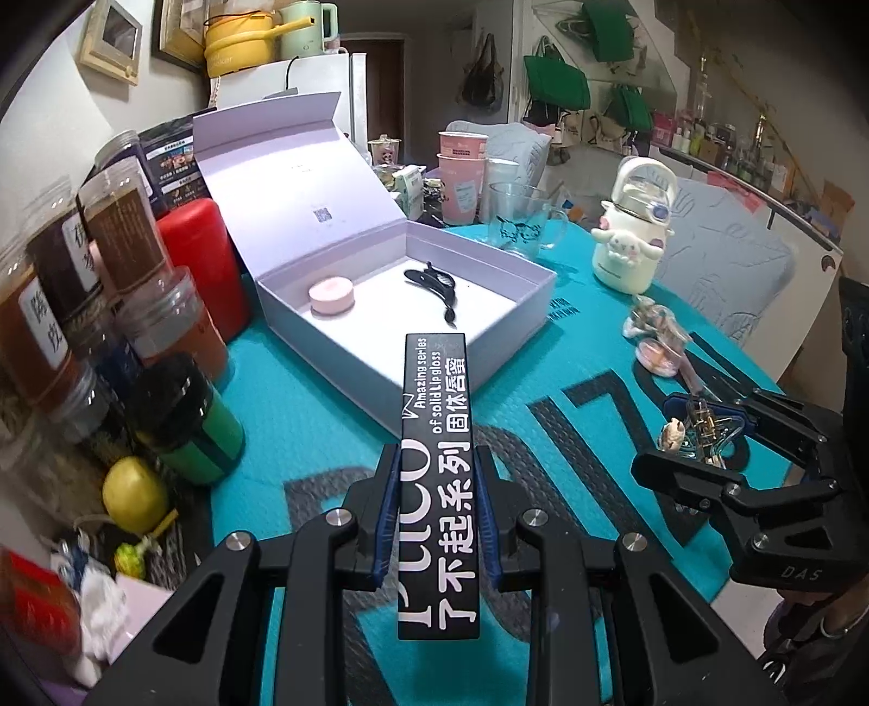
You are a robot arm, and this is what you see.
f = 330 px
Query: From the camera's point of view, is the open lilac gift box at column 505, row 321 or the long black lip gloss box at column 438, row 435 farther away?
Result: the open lilac gift box
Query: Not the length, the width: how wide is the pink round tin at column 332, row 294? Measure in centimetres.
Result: 4.9cm
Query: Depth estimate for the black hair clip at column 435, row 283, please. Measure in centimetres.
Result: 37.4cm
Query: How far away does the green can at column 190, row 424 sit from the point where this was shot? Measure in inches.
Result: 6.7in
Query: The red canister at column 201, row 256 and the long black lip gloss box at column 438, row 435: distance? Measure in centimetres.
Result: 29.3cm
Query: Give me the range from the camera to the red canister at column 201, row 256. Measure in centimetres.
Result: 25.1cm
